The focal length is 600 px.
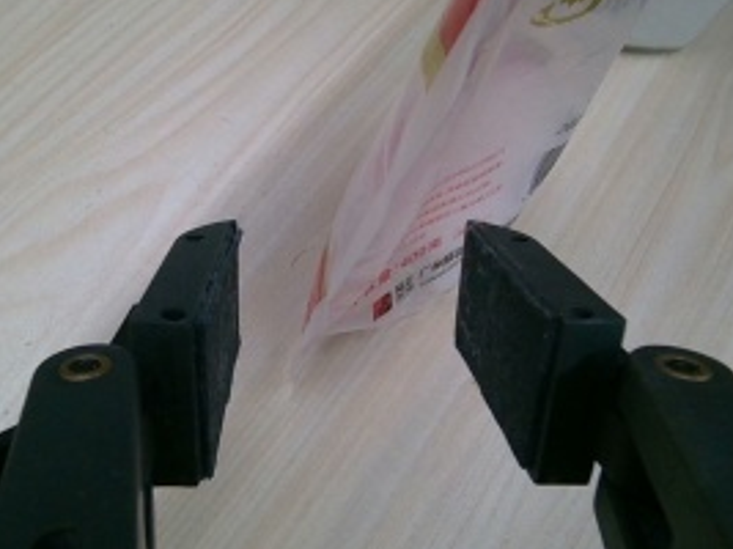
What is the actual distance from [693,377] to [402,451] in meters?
0.128

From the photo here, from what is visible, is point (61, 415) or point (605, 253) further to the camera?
point (605, 253)

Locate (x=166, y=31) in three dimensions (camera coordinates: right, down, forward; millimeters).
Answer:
(-87, -105, 250)

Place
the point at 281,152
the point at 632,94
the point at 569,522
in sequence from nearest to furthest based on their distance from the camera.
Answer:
the point at 569,522
the point at 281,152
the point at 632,94

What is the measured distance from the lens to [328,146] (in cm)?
23.9

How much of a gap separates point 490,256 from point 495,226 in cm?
1.3

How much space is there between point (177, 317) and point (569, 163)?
0.709 ft

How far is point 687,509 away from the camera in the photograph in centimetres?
6.1

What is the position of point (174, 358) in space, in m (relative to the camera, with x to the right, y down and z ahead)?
(-0.026, 0.011, 0.077)

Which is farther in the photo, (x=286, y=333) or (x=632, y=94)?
(x=632, y=94)

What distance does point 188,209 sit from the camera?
0.707 ft

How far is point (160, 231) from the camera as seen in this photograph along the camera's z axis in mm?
210

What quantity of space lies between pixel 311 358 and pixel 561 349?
5.00 inches

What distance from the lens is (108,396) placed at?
0.066 metres

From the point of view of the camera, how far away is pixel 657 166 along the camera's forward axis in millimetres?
267

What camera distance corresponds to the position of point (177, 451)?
0.081m

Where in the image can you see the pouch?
[470, 149]

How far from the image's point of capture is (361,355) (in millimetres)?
204
